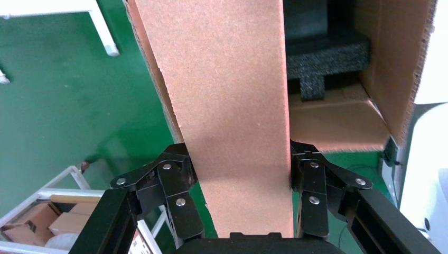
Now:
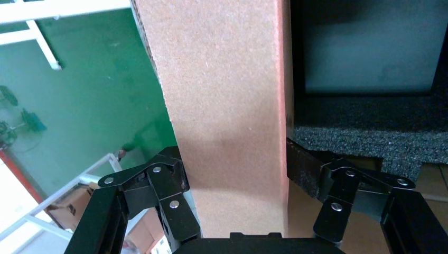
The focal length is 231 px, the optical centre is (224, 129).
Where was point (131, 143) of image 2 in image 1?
[94, 154]
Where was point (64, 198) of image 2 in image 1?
[21, 216]
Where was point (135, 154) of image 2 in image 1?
[99, 165]
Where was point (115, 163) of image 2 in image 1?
[78, 176]
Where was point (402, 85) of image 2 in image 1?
[307, 31]
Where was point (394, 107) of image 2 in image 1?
[302, 44]
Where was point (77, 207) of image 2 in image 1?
[39, 223]
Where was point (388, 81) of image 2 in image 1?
[298, 29]
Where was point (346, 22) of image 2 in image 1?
out of view
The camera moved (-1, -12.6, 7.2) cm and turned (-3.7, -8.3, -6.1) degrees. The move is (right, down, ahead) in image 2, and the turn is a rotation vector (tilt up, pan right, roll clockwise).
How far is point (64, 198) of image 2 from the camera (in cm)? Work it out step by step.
Same point in image 1: (21, 216)
Lens distortion: small
With the camera's turn undone = (21, 216) rotated by (3.7, 8.3, 6.1) degrees = (71, 174)
Shift in y = 174 − 198 = -24 px
Pixels from centre = 174 − 129 = 45 px
Depth = (focal length × move down − pixels from centre × move ahead) / shift = (231 × (-12.6) − 45 × 7.2) / (-24) = (-2910.6 − 324) / (-24) = -3234.6 / (-24) = 134.8 cm
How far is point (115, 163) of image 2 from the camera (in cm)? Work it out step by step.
Same point in image 1: (78, 176)
Lens distortion: small
With the camera's turn undone = (78, 176) rotated by (3.7, 8.3, 6.1) degrees = (119, 145)
Shift in y = 145 − 163 = -18 px
Pixels from centre = 145 − 129 = 16 px
Depth = (focal length × move down − pixels from centre × move ahead) / shift = (231 × (-12.6) − 16 × 7.2) / (-18) = (-2910.6 − 115.2) / (-18) = -3025.8 / (-18) = 168.1 cm
